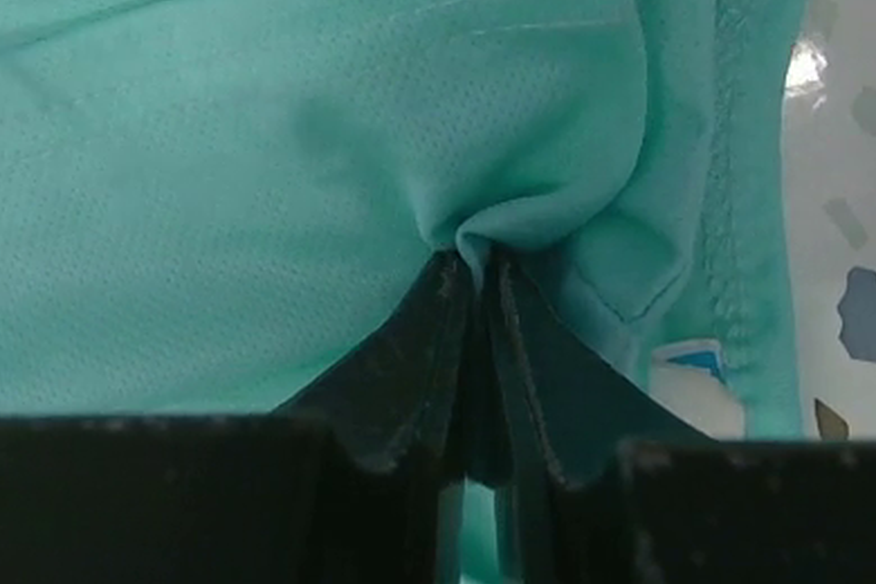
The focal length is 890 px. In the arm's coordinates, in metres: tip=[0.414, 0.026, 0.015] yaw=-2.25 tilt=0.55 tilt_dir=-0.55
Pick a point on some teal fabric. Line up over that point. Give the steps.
Teal fabric: at (115, 140)
Going straight down, the gripper lands at: (479, 258)
Gap right in the picture ≈ -0.064 m
Gap up in the picture ≈ 0.020 m
Picture right, in the arm's axes = (cos(yaw), sin(yaw)) = (cos(-2.25), sin(-2.25)) = (-0.628, -0.778)
Picture up, in the arm's axes = (-sin(yaw), cos(yaw)) = (0.778, -0.628)
Move = gap right × picture right + gap up × picture up = -0.064 × (-0.628, -0.778) + 0.020 × (0.778, -0.628) = (0.056, 0.037) m
Target = tip + move = (0.414, 0.026) + (0.056, 0.037) = (0.470, 0.063) m
Distance to move = √(0.056² + 0.037²) = 0.067 m
Lined up before moving (within 0.02 m)? 0.067 ≥ 0.02, so no
